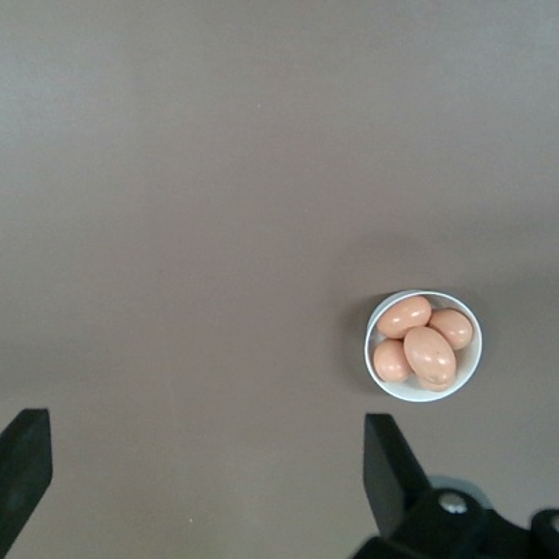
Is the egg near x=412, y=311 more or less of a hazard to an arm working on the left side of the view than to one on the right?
less
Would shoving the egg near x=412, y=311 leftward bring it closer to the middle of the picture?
yes
